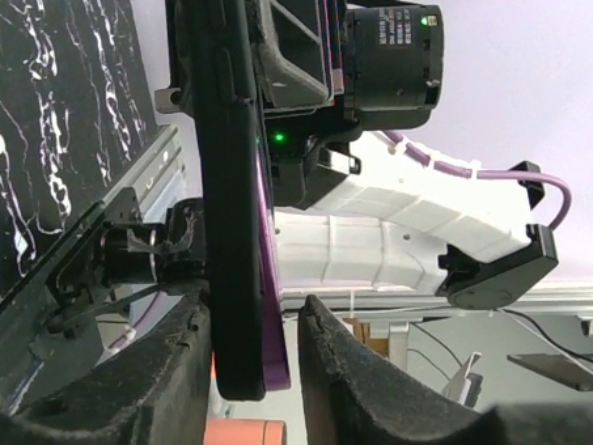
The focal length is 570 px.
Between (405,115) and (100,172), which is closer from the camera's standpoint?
(405,115)

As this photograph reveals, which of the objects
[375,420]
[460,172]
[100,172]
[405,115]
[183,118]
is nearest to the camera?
[375,420]

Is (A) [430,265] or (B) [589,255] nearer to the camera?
(A) [430,265]

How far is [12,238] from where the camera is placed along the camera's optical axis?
42.2cm

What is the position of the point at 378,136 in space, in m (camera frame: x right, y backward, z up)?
(0.058, -0.405, 0.060)

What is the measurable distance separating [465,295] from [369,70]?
0.287m

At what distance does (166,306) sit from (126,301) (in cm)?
15.2

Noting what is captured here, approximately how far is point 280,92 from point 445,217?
0.267 m

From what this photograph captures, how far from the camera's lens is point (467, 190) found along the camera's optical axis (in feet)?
1.440

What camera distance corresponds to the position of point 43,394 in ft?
1.478

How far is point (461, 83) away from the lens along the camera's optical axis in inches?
28.77

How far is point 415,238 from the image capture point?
52.5 cm

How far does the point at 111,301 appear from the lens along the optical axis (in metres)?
0.563

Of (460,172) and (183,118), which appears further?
(183,118)

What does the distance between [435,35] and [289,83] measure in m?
0.132

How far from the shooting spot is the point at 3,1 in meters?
0.425

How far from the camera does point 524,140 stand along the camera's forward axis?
0.761 metres

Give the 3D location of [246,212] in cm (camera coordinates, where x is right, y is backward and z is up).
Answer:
(-1.1, -12.4, 0.2)

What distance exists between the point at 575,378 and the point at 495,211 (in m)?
0.404

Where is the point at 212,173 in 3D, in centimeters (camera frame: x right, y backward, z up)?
(-1.8, -12.3, 1.1)

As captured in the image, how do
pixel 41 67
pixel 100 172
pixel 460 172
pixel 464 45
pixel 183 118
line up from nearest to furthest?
pixel 460 172 < pixel 41 67 < pixel 100 172 < pixel 464 45 < pixel 183 118

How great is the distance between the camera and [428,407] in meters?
0.072

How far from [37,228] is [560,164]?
0.655 meters
